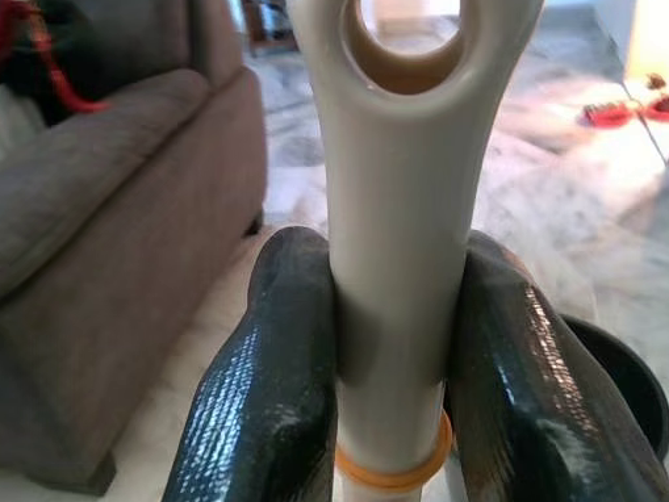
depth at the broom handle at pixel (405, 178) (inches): 2.5
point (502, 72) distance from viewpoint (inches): 2.6
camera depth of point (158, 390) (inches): 42.5
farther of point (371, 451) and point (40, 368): point (40, 368)
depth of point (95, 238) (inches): 33.1
